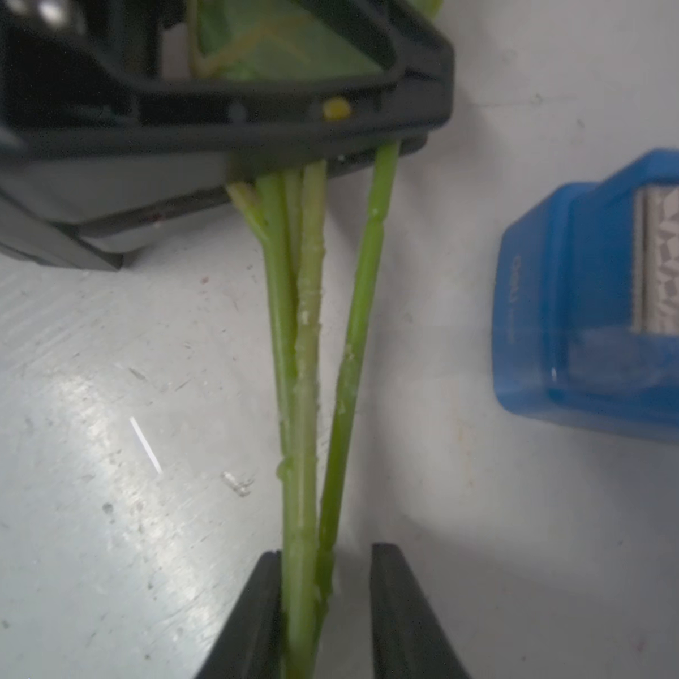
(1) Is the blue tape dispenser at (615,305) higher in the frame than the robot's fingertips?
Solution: Yes.
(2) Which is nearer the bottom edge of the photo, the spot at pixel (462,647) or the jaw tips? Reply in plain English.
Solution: The spot at pixel (462,647) is closer to the bottom edge than the jaw tips.
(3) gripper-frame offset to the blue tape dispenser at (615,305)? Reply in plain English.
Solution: 6.0 cm to the right, 6.1 cm up and 0.9 cm forward to reach the blue tape dispenser at (615,305).
